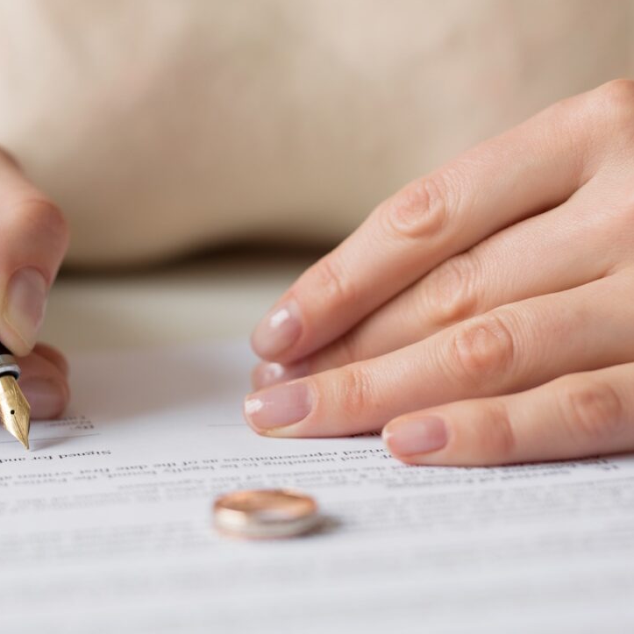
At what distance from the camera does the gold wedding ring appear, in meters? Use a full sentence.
The picture puts the gold wedding ring at a depth of 0.314m.

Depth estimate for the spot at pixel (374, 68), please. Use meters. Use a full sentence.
The camera is separated from the spot at pixel (374, 68) by 0.518m.

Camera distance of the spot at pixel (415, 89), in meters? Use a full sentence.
The z-distance from the camera to the spot at pixel (415, 89) is 0.518m.

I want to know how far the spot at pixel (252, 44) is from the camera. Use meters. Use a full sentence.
The range from the camera to the spot at pixel (252, 44) is 0.523m.

